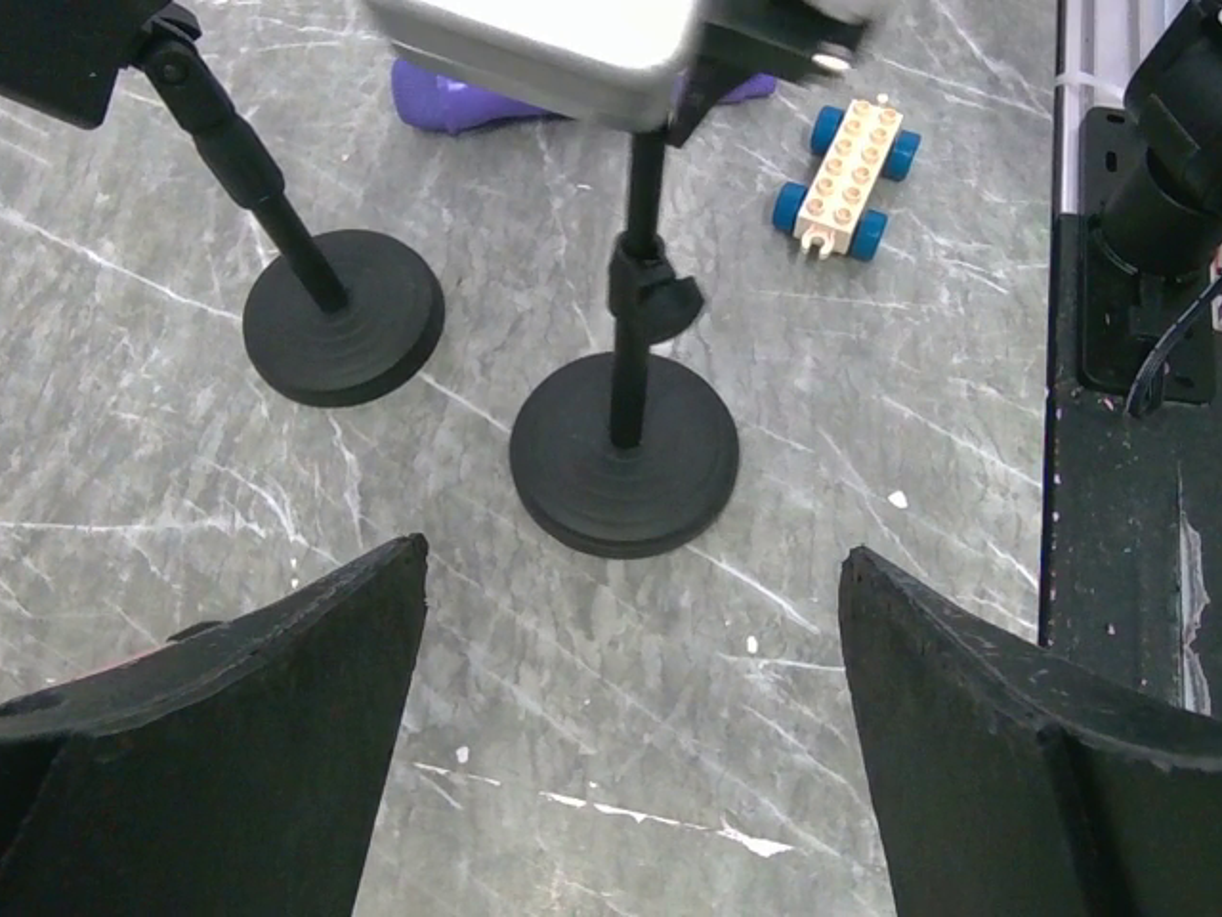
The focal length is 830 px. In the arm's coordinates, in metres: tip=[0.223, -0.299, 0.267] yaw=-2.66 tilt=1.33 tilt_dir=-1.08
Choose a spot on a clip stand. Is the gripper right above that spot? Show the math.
Clip stand: at (623, 440)
Where the gripper would land: (668, 739)
Offset right in the picture ≈ -0.023 m
Offset up in the picture ≈ 0.137 m
Picture right, in the arm's axes = (cos(yaw), sin(yaw)) = (cos(-2.66), sin(-2.66)) = (-0.886, -0.463)
Picture up, in the arm's axes = (-sin(yaw), cos(yaw)) = (0.463, -0.886)
Move = offset right × picture right + offset up × picture up = -0.023 × (-0.886, -0.463) + 0.137 × (0.463, -0.886) = (0.084, -0.111) m
Goal = tip + move = (0.223, -0.299) + (0.084, -0.111) = (0.307, -0.410) m
Length of the move = √(0.084² + (-0.111)²) = 0.139 m
Lined up (within 0.02 m)? 0.139 ≥ 0.02, so no
